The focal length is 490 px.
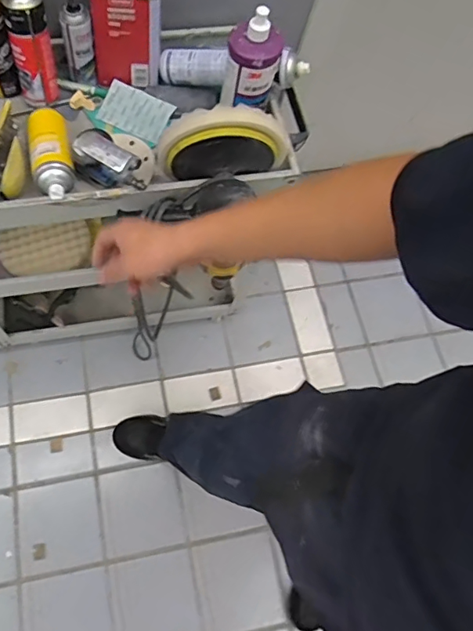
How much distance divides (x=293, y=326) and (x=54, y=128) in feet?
3.07

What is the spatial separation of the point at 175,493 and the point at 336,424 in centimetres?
88.1

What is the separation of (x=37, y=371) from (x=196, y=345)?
17.78 inches

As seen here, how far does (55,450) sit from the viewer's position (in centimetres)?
128.3

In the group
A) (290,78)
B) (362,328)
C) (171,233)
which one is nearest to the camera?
(171,233)

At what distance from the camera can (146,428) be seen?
3.926 ft

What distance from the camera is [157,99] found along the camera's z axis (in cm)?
86.8

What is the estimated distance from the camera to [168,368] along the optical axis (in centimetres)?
140.2

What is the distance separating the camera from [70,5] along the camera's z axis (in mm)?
734

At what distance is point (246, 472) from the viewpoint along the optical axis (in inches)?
26.86

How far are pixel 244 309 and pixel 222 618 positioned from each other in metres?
0.77

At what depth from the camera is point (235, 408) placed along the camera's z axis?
1.41m

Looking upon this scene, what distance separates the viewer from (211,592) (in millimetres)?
1245

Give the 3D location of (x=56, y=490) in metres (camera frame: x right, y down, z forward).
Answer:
(-0.467, 0.448, 1.252)

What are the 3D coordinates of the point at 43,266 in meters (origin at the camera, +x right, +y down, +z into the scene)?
(-0.417, -0.105, 1.009)

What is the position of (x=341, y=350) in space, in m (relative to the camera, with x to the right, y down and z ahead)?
(0.309, 0.101, 1.529)

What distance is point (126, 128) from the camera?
2.840 feet

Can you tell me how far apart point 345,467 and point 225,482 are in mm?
276

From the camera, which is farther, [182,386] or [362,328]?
[362,328]

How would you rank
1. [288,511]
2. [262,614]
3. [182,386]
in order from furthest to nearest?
[182,386] → [262,614] → [288,511]

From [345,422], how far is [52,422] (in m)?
1.01

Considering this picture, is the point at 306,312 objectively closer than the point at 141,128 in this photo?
No

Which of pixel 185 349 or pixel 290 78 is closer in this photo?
pixel 290 78
